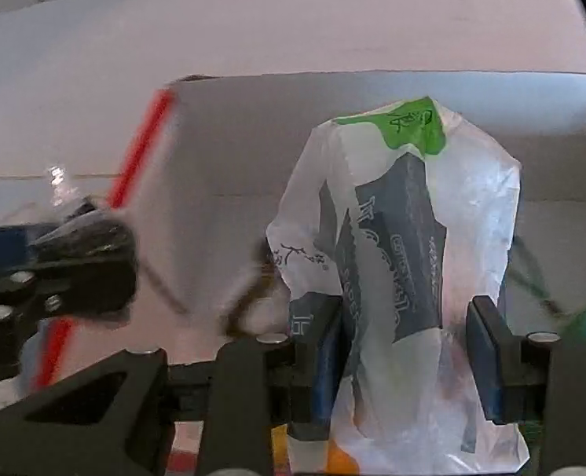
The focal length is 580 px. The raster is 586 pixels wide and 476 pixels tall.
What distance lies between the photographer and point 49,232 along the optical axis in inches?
8.38

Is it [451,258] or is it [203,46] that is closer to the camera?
[451,258]

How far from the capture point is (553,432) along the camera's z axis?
0.066 m

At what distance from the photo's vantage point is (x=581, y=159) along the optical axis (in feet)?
1.056

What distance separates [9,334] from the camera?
15.3 centimetres

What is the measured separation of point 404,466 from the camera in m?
0.124

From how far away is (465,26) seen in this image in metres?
0.484

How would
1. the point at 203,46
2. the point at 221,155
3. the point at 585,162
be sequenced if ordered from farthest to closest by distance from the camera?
the point at 203,46, the point at 221,155, the point at 585,162

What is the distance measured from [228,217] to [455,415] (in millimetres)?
322

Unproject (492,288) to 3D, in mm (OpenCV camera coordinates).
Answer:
(45, 12, 129)

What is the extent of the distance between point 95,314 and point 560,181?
28.3cm

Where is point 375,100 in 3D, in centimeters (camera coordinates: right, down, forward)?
(4.7, -7.9, 33.0)

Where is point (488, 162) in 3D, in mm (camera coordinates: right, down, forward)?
(46, -18, 133)

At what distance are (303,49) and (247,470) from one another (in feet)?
1.627

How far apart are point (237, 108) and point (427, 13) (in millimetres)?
249

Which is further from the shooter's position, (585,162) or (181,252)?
(181,252)

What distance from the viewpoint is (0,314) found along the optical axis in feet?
0.502

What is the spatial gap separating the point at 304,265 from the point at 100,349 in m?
0.191

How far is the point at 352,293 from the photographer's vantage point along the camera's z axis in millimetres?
129

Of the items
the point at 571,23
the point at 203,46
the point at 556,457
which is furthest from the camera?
the point at 203,46

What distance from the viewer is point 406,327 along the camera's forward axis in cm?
12.0

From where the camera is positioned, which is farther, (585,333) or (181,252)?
(181,252)

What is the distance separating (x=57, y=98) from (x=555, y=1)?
51.6 centimetres
